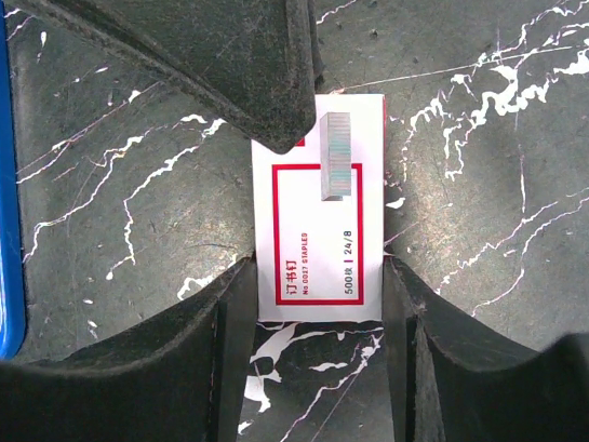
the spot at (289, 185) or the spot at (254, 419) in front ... the spot at (289, 185)
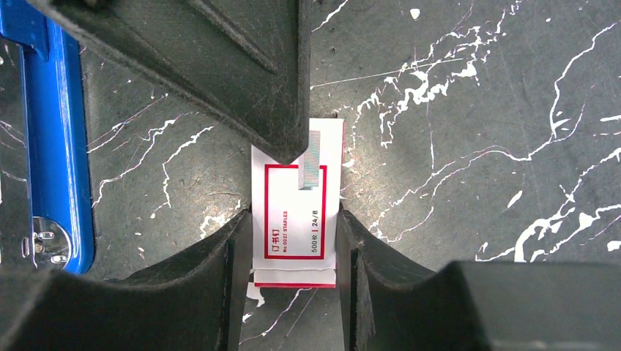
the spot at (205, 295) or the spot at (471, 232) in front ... the spot at (205, 295)
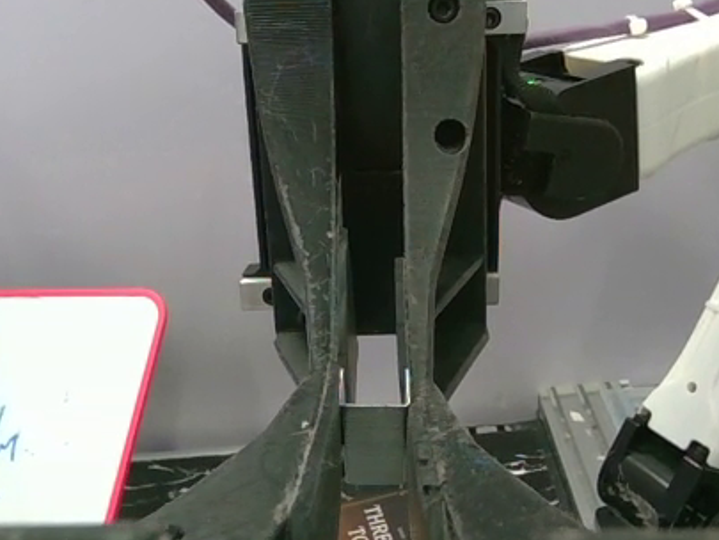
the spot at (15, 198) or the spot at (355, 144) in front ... the spot at (355, 144)
